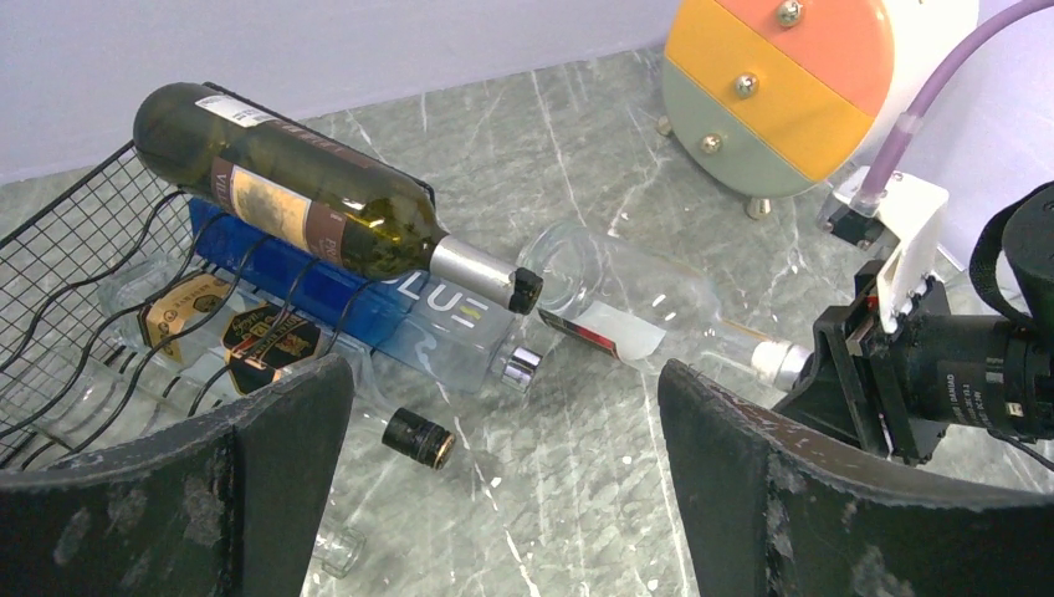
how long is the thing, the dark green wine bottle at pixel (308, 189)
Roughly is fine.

Roughly 292 mm.

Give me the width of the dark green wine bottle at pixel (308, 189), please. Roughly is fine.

Around 73 mm, I'd say.

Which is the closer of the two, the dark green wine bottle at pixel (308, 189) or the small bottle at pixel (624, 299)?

That would be the dark green wine bottle.

